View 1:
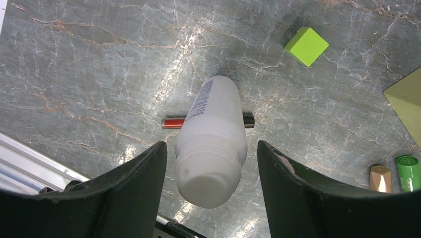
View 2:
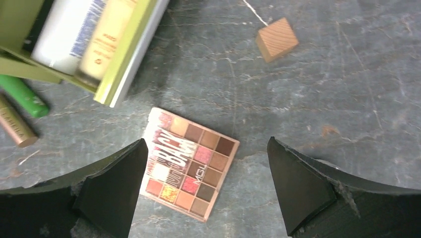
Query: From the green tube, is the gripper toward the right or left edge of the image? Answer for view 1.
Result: Left
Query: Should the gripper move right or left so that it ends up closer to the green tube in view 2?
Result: Left
